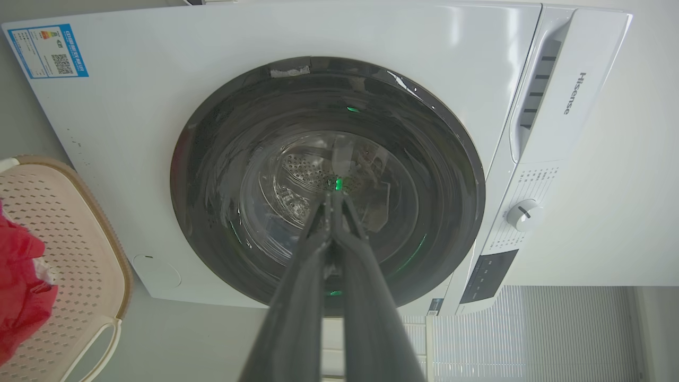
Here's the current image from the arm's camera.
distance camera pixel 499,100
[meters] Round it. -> ~0.35 meters
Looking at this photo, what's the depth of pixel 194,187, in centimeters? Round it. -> ~42 centimeters
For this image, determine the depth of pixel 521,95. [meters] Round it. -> ~0.36 meters
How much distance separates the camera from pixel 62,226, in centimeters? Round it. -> ~38 centimeters
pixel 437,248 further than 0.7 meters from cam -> No
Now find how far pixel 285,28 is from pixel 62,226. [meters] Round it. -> ~0.45 meters
